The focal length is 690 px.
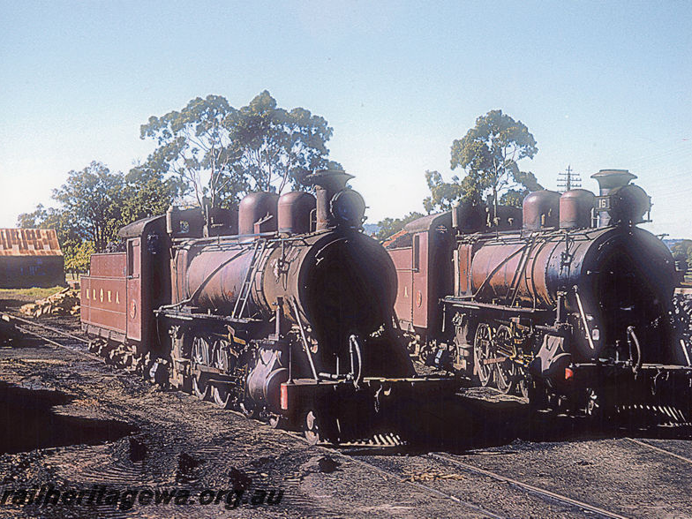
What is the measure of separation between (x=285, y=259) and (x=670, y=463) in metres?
5.51

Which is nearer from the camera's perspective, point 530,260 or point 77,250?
point 530,260

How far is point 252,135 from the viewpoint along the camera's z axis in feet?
111

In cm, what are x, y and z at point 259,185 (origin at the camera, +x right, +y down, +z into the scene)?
(-423, -359, 3384)

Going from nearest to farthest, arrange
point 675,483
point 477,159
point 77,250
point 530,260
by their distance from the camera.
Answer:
1. point 675,483
2. point 530,260
3. point 477,159
4. point 77,250

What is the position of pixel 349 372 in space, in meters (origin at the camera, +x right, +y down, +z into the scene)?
(0.04, 1.51, 9.27)

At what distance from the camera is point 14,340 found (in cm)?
2091

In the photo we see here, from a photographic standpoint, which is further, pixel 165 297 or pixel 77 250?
pixel 77 250

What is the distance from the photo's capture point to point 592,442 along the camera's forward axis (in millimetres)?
9278

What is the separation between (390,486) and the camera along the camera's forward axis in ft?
23.4

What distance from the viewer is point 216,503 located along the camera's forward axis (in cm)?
664

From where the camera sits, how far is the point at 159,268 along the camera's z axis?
44.7 ft

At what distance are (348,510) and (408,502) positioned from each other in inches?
24.3

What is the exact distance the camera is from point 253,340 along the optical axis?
990 centimetres

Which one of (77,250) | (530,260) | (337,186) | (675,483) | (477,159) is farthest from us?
(77,250)

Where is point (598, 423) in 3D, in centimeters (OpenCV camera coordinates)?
(379, 246, 1043)

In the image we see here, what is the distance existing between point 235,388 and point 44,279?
42703 millimetres

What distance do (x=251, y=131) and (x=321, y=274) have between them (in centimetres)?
2554

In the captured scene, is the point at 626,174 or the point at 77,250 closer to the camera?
the point at 626,174

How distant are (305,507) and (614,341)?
6168 mm

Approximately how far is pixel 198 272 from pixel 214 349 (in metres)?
1.49

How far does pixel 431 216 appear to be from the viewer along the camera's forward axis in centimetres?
1520

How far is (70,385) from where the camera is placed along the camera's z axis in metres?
13.3
